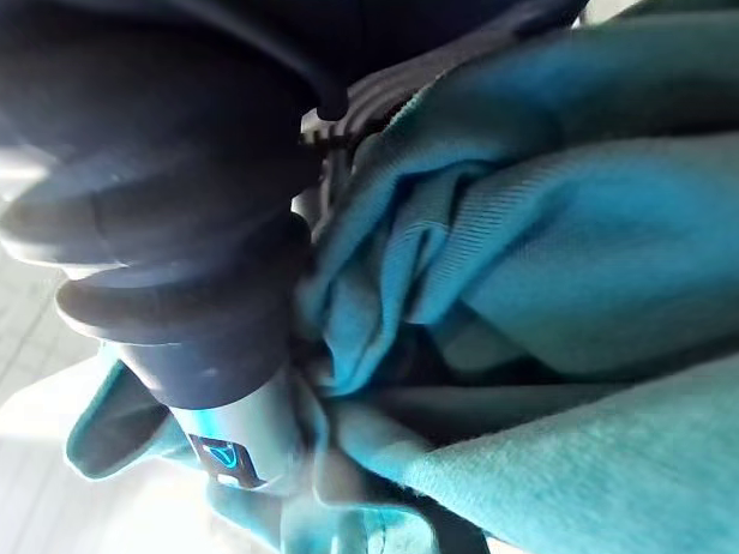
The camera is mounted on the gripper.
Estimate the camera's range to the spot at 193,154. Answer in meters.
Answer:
around 0.042 meters
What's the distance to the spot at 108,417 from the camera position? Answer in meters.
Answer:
around 0.091 meters
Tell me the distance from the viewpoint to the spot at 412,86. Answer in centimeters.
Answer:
around 7.4 centimeters
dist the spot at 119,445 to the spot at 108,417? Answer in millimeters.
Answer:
around 8 millimeters
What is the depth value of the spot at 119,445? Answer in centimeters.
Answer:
around 9.2 centimeters
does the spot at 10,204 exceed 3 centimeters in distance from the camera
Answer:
yes
